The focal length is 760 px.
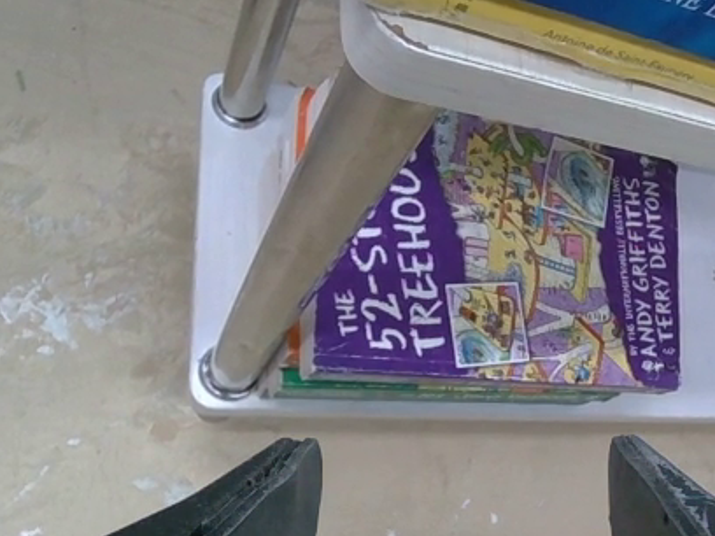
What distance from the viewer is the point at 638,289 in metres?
0.377

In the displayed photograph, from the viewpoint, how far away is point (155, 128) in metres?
0.514

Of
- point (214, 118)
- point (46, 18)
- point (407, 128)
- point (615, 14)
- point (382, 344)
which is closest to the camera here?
point (615, 14)

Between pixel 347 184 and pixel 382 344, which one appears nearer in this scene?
pixel 347 184

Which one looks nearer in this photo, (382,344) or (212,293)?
(382,344)

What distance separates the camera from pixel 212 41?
55.2 cm

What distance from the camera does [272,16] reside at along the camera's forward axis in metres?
0.382

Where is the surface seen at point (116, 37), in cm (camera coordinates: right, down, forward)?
(-15.0, -14.6, 53.1)

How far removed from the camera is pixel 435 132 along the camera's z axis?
1.185 feet

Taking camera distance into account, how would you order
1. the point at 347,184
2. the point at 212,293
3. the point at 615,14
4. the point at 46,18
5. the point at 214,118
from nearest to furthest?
1. the point at 615,14
2. the point at 347,184
3. the point at 212,293
4. the point at 214,118
5. the point at 46,18

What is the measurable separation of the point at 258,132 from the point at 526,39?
1.081 feet

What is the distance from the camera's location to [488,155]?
36.8 cm

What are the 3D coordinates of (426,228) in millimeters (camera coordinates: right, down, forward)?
(33, -18, 348)

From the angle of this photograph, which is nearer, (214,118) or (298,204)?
(298,204)

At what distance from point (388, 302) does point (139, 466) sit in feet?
0.616

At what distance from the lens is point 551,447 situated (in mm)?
508

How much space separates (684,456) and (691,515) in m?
0.505

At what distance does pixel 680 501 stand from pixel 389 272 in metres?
0.244

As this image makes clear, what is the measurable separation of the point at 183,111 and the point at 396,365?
274mm

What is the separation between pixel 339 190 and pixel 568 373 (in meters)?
0.190

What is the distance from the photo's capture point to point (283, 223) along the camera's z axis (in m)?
0.243

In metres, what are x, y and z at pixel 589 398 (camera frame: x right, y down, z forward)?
(0.135, 0.076, 0.420)

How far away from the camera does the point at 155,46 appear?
53.7 centimetres
